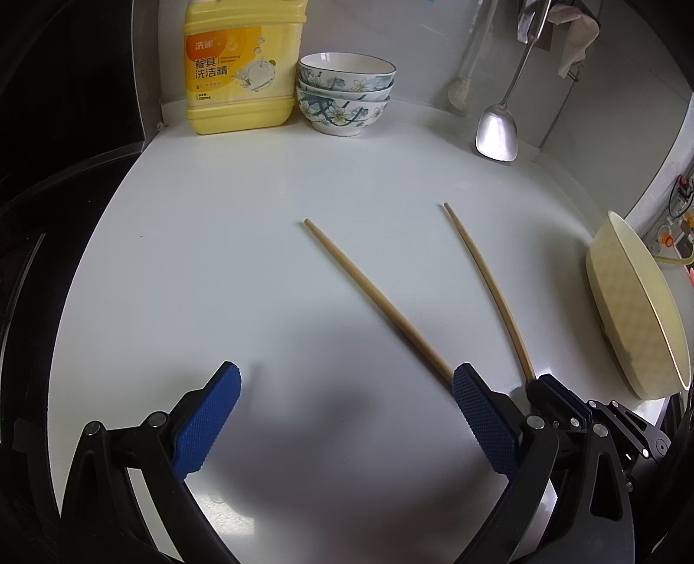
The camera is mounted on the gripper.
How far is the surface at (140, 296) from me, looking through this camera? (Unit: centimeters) Around 13.9 cm.
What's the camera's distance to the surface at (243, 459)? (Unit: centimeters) Around 10.5 cm.
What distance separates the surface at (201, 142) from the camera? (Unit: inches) Around 10.0 in.
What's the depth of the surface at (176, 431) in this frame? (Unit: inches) Around 2.4 in.
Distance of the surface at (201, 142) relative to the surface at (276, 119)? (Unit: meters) Around 0.099 m.
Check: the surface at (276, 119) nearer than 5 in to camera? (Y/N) N.
